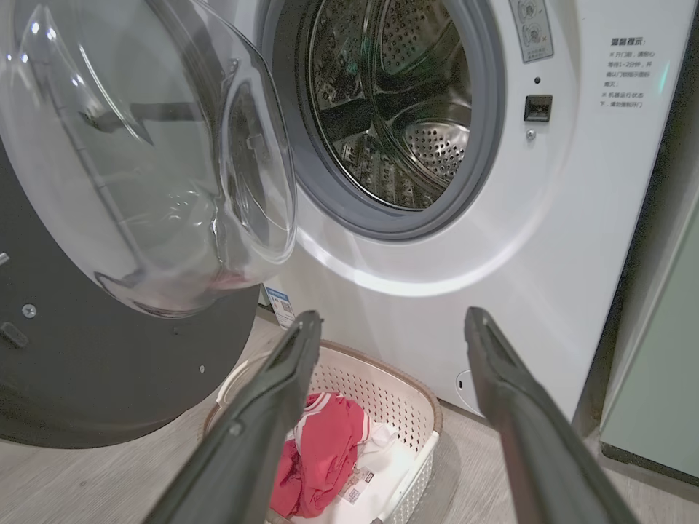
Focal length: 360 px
Prompt: Distance of the point at [697, 137] relative to the point at [338, 402] in millimetres? Number only.
Response: 543

Prompt: ok so the point at [599, 249] and the point at [338, 402], which one is further away from the camera in this shot
Response: point at [338, 402]

Prompt: Give the depth of the point at [448, 117] relative to the camera. (in millimetres) Number only.
Response: 692

